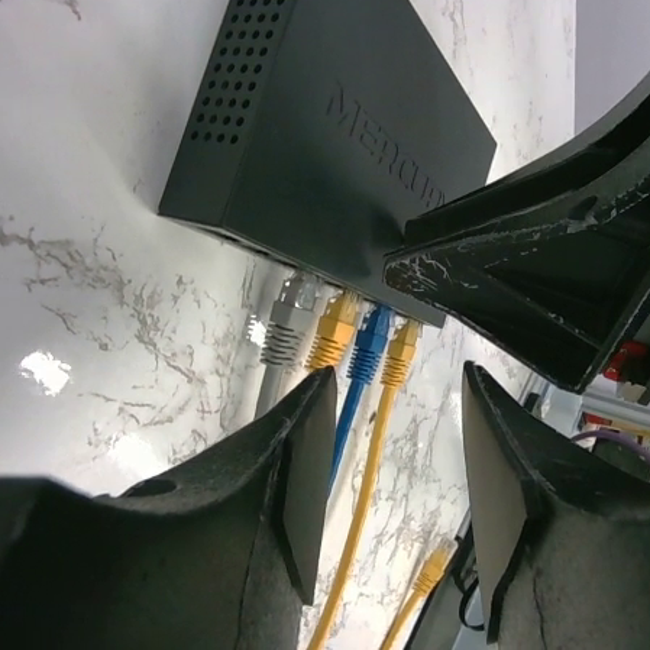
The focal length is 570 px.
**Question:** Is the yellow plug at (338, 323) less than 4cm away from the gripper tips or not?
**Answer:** nope

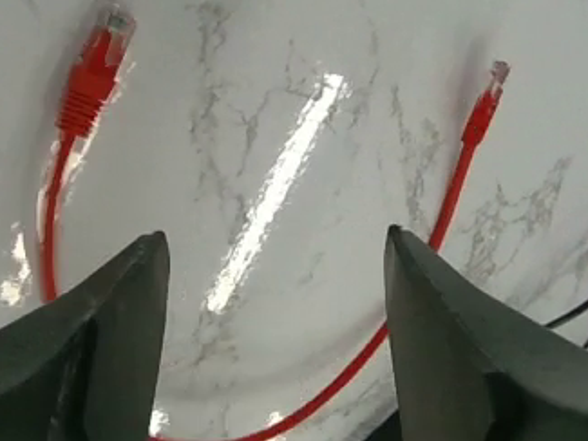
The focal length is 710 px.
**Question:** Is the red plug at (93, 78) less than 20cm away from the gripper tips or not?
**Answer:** yep

